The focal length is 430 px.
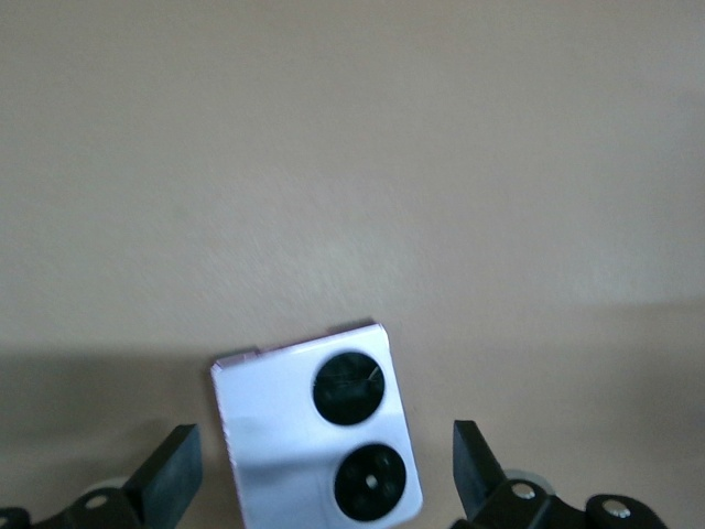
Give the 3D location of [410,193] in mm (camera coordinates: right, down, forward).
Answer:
(28, -38, 217)

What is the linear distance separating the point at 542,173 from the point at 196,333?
202mm

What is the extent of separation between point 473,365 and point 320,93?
0.16 m

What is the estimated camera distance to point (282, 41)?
0.676 ft

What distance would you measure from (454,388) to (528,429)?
49mm

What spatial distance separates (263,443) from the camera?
0.17 meters

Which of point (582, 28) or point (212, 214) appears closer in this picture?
point (212, 214)

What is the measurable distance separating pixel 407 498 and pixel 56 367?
156 millimetres

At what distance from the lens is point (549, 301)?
9.22 inches

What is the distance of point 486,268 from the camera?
225 mm

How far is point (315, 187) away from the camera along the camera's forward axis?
20.2 centimetres

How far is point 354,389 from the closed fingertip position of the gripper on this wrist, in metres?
0.03

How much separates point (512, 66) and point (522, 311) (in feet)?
0.46

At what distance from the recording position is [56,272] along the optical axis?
168 mm

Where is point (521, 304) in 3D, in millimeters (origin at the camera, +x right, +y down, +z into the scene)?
(89, 19, 229)

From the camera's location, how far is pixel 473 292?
0.725ft

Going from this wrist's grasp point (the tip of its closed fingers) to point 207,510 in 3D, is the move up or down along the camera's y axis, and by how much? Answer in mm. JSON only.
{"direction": "down", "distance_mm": 37}

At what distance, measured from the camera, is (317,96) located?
0.21 m

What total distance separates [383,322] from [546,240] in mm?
108

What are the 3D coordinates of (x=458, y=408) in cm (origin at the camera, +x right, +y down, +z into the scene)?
(5.1, 6.9, 21.2)

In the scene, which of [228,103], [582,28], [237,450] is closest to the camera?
[237,450]

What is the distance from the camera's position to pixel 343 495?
180mm

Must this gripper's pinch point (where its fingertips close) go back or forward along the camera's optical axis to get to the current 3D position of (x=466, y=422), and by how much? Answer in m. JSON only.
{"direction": "back", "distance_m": 0.020}

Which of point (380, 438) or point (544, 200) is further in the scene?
point (544, 200)

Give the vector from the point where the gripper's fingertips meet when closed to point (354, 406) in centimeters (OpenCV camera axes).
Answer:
(1.0, -0.3, 2.1)

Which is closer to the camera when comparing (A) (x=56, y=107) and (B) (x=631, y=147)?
(A) (x=56, y=107)

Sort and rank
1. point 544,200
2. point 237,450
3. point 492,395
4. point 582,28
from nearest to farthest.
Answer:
point 237,450 < point 492,395 < point 544,200 < point 582,28
